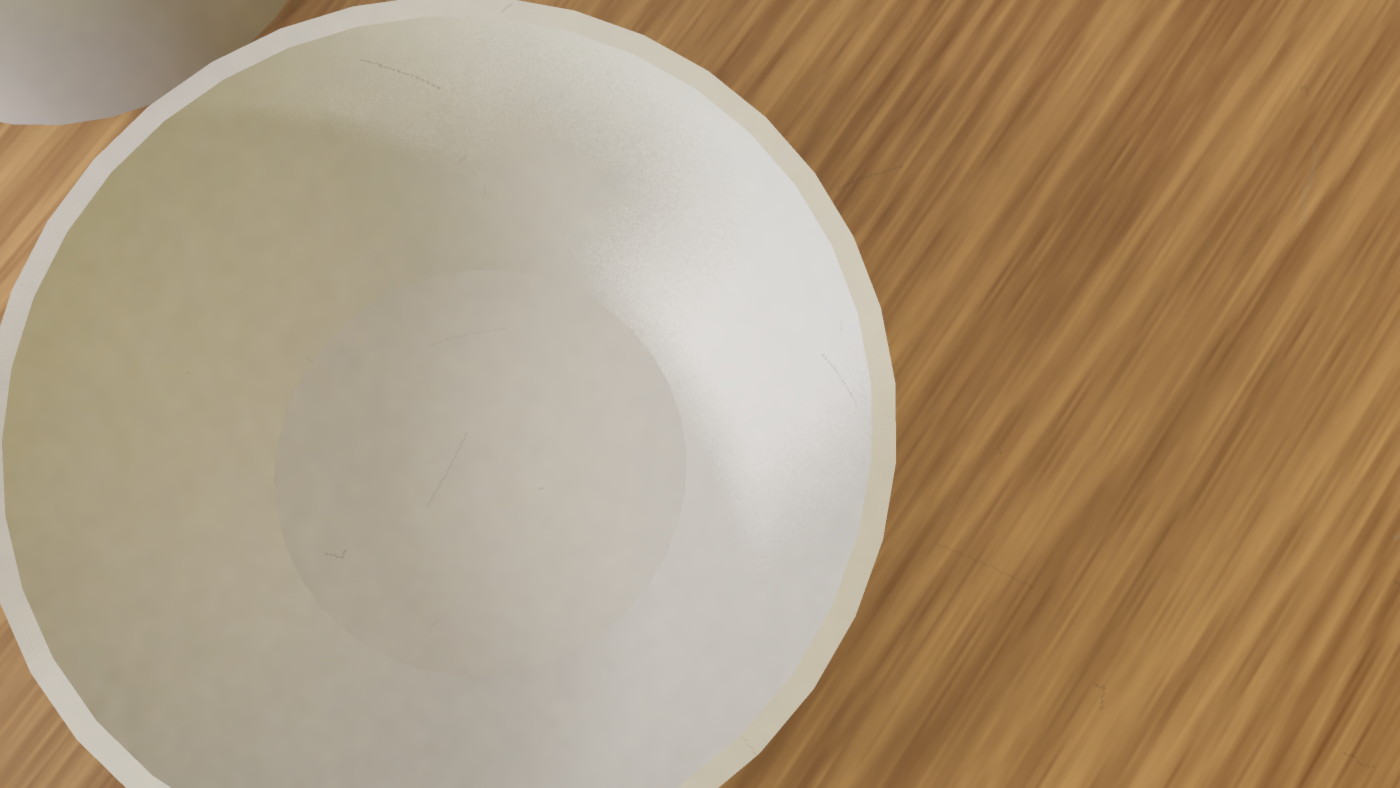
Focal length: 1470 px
From where this photo was taken, how far away is the bowl at <441, 417> (cm)? Answer: 21.8 centimeters
How far off is the spot at pixel <620, 16> from whoever took this picture (cm)? Answer: 23.8 centimeters
What is the depth value of the spot at pixel <1399, 284> (cm)? Answer: 22.7 centimeters
Depth of the spot at pixel <484, 662> from the viewer (cm)? Answer: 21.0 centimeters
how far away is the spot at pixel <883, 294> from the camera in this shot
(Unit: cm) Answer: 22.7 centimeters
Measure the straight-line distance from the bowl at <441, 417> to the spot at pixel <620, 16>. (Unit: cm) Answer: 7.2 centimeters
Checking: how far is the spot at pixel <864, 115> from my camera right now (cm)? Answer: 23.4 centimeters
Report the depth value at the spot at pixel <946, 553>. (Unit: cm) Answer: 21.8 centimeters
